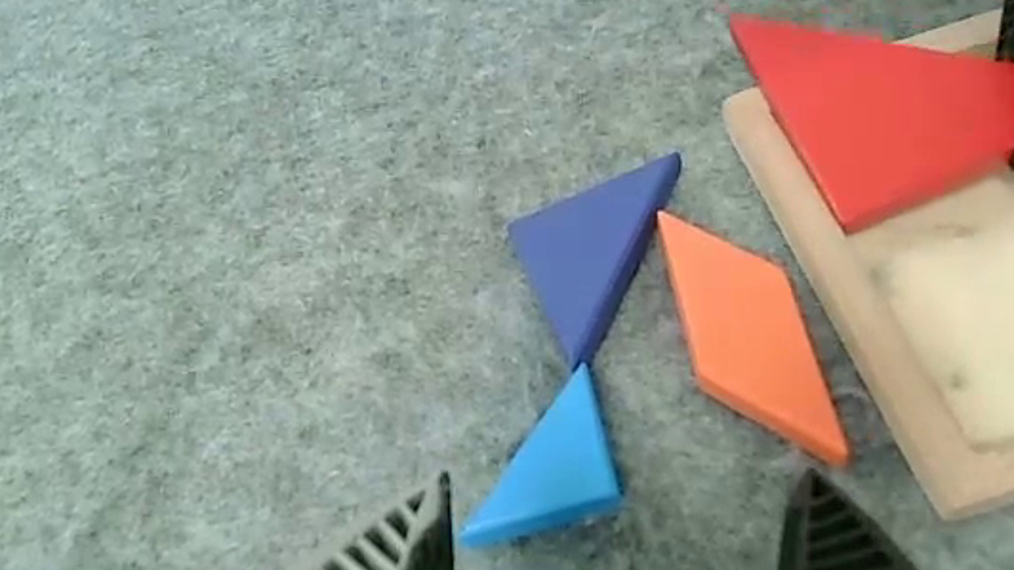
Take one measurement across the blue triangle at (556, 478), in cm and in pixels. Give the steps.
Actual span ≈ 2.3 cm
Endpoints: (518, 450), (604, 514)
Span in pixels = √((604 − 518)² + (514 − 450)²) = 107 px
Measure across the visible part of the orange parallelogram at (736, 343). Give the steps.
Actual span ≈ 2.7 cm
Endpoints: (690, 361), (803, 320)
Span in pixels = √((803 − 690)² + (361 − 320)²) = 120 px
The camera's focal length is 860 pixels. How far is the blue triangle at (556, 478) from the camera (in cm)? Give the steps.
Depth = focal length × actual span ÷ span in pixels = 860 × 2.3 ÷ 107 = 18.5 cm
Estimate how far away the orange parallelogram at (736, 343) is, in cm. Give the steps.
Depth = focal length × actual span ÷ span in pixels = 860 × 2.7 ÷ 120 = 19.4 cm
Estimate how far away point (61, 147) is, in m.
0.27
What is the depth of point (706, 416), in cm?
19.0
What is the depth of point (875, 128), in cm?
21.0
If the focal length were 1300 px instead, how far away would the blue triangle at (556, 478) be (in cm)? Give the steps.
Depth = focal length × actual span ÷ span in pixels = 1300 × 2.3 ÷ 107 = 27.9 cm
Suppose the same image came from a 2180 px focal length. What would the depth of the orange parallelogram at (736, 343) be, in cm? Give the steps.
Depth = focal length × actual span ÷ span in pixels = 2180 × 2.7 ÷ 120 = 49.0 cm
